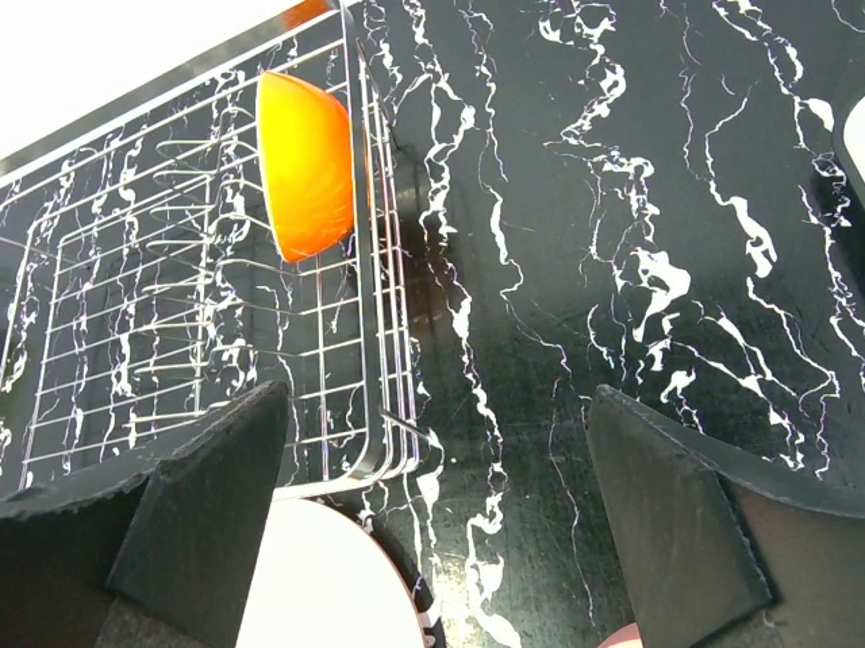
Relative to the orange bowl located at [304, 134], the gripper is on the right.
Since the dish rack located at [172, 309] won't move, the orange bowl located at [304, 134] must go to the left in the image to meet it.
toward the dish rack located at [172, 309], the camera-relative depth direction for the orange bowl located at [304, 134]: farther
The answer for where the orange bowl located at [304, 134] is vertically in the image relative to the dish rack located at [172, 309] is up.
